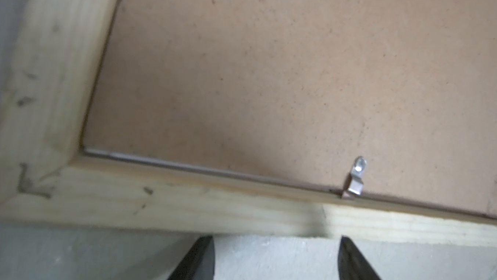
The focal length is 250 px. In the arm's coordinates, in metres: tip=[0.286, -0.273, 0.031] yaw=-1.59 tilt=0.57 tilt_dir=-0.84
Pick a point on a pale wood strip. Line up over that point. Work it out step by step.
Pale wood strip: at (241, 206)
Where the gripper would land: (267, 243)
Offset right in the picture ≈ -0.010 m
Offset up in the picture ≈ 0.018 m
Picture right, in the arm's axes = (cos(yaw), sin(yaw)) = (cos(-1.59), sin(-1.59)) = (-0.019, -1.000)
Picture up, in the arm's axes = (-sin(yaw), cos(yaw)) = (1.000, -0.019)
Move = offset right · picture right + offset up · picture up = -0.010 · (-0.019, -1.000) + 0.018 · (1.000, -0.019) = (0.018, 0.010) m
Goal = tip + move = (0.286, -0.273) + (0.018, 0.010) = (0.304, -0.263) m
Length of the move = √(0.018² + 0.010²) = 0.021 m
Lined up already (within 0.02 m)? 0.021 ≥ 0.02, so no
